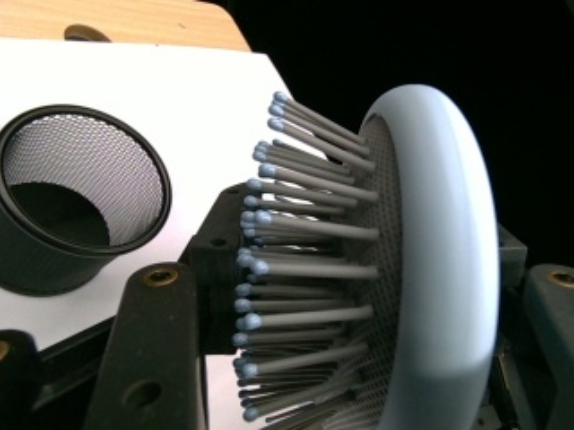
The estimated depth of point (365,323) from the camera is 80 millimetres.
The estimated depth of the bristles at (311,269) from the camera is 80 millimetres.
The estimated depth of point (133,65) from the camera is 396 millimetres.
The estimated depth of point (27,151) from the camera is 230 millimetres.
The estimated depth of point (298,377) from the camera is 84 millimetres.
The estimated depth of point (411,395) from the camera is 65 millimetres.
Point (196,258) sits 84 millimetres from the camera.
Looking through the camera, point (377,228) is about 80 millimetres away.
